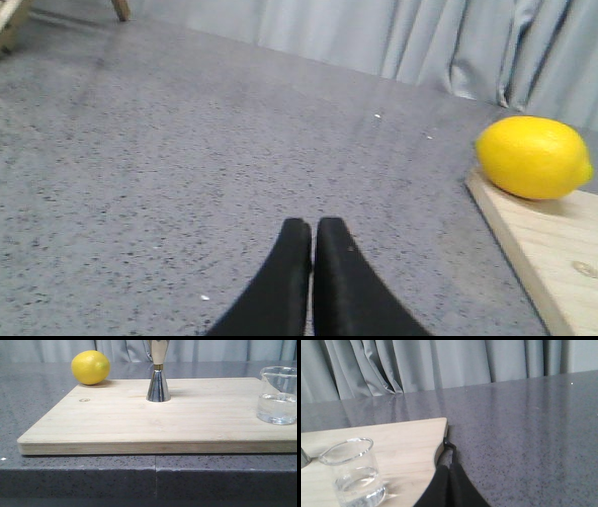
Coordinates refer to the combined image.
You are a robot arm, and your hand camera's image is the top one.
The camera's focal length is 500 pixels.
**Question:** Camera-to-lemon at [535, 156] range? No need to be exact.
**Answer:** Approximately 38 cm

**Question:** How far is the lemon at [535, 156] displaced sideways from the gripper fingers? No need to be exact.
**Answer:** Right: 17 cm

